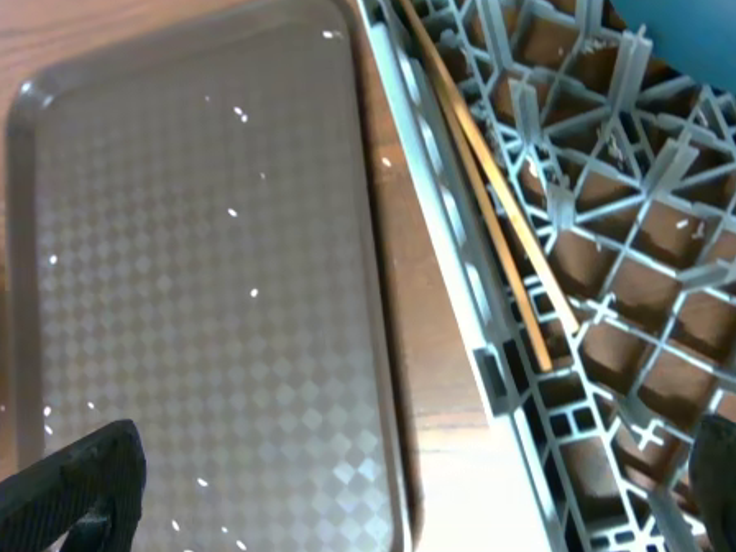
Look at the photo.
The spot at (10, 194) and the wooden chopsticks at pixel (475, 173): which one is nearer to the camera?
The wooden chopsticks at pixel (475, 173).
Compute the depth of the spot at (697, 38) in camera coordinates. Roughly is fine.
225 millimeters.
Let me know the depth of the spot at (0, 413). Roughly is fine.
449 millimeters.
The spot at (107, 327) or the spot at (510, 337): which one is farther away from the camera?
The spot at (107, 327).
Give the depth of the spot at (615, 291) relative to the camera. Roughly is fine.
292 millimeters.
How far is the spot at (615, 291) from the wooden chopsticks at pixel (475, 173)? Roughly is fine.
105 millimeters.
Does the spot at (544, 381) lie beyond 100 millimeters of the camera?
Yep.
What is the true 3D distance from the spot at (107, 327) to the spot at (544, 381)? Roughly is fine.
317 millimeters.
